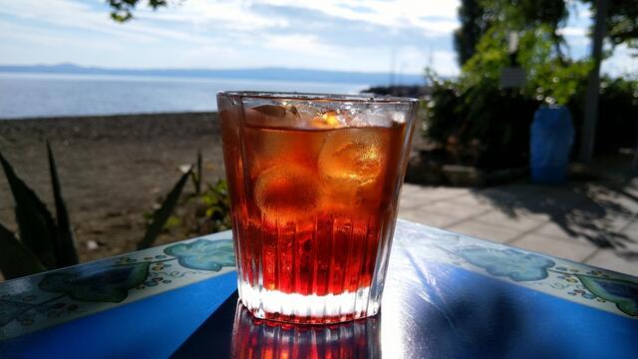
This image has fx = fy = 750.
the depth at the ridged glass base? 0.315 meters
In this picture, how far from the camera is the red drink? 0.314 meters
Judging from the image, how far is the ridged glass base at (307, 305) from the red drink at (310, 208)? 0.040 meters
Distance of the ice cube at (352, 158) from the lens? 0.314 meters
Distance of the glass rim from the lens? 0.310 meters
